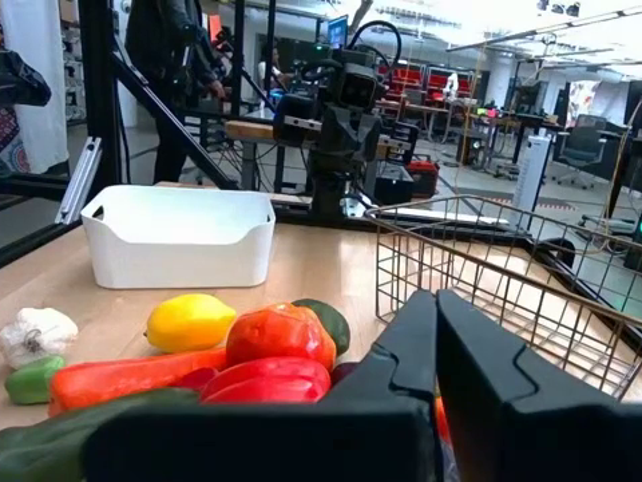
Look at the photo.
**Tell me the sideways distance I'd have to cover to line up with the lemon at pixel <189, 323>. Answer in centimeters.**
Left: 17.4cm.

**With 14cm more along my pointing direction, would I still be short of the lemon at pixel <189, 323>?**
Yes.

